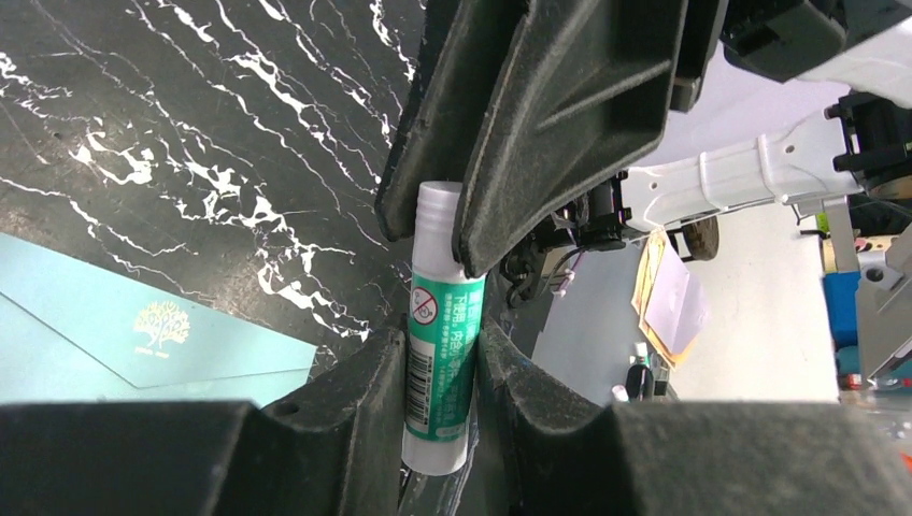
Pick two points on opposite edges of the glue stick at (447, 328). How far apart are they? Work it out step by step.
Physical size ≈ 1.9 cm
Edge pixels: (408, 326), (479, 330)
Apparent size = √((479 - 408)² + (330 - 326)²) = 71 px
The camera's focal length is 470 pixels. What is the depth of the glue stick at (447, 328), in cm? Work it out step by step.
Depth = focal length · physical size / apparent size = 470 · 1.9 / 71 = 12.6 cm
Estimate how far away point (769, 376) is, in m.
2.200
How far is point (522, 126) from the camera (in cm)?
10.3
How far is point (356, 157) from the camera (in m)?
0.428
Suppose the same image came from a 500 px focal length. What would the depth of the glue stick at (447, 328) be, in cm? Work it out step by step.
Depth = focal length · physical size / apparent size = 500 · 1.9 / 71 = 13.4 cm
